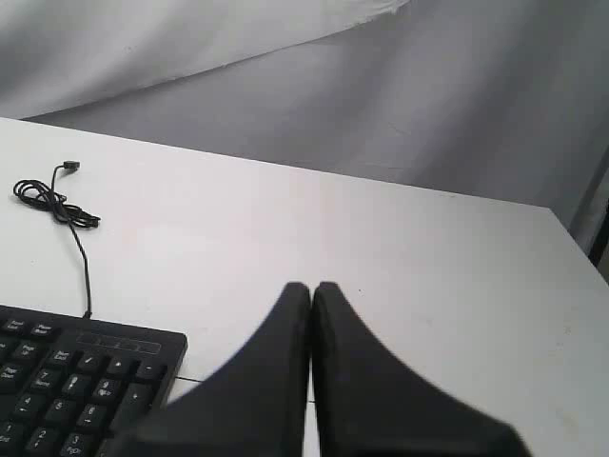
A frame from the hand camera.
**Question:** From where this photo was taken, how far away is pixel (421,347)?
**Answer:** It's roughly 40.7 centimeters from the lens.

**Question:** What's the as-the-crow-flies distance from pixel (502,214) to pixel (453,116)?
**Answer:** Looks like 30.9 centimeters.

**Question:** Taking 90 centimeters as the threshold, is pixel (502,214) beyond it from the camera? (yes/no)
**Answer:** No.

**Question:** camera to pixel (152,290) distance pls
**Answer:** 41.6 centimeters, roughly.

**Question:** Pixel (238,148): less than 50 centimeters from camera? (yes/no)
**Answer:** No.

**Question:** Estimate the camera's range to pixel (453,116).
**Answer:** Estimated at 90.4 centimeters.

